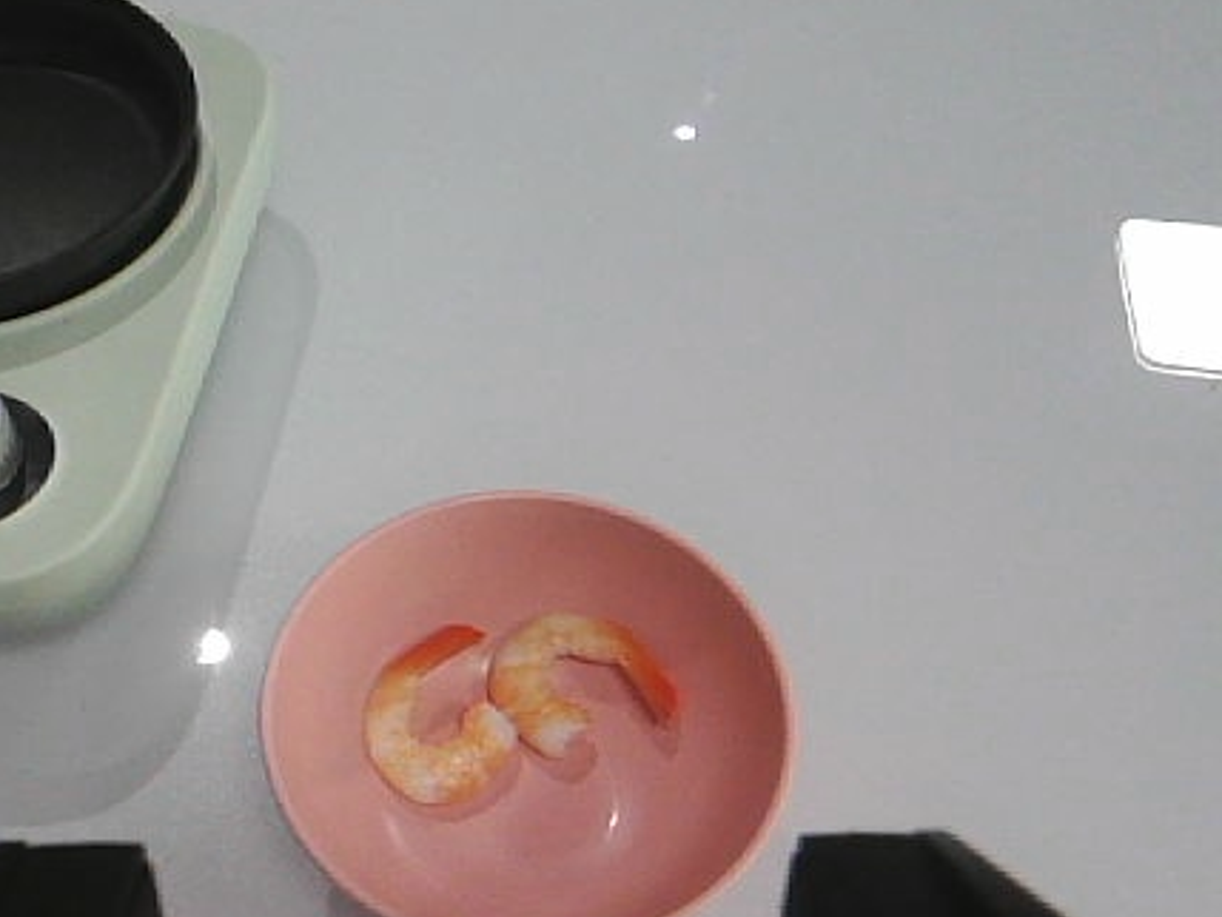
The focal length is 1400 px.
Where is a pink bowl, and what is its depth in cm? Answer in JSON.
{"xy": [585, 852], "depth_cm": 38.3}
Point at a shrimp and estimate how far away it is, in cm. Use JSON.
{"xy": [434, 770], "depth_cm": 39.1}
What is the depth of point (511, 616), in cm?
41.2
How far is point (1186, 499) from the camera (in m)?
0.47
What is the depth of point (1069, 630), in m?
0.44
